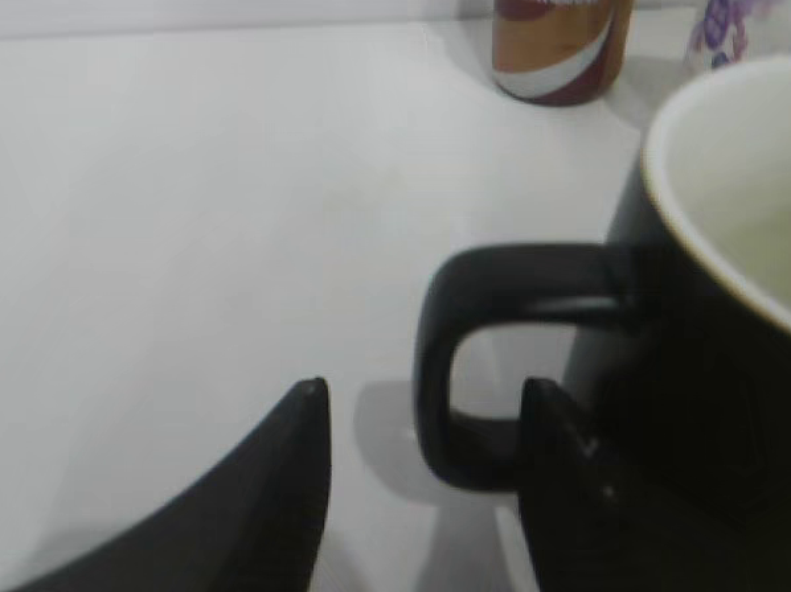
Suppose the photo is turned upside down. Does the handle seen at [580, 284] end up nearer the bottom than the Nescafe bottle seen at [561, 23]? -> no
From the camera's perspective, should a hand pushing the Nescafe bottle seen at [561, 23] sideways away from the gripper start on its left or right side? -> left
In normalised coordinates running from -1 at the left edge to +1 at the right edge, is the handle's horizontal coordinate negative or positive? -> positive
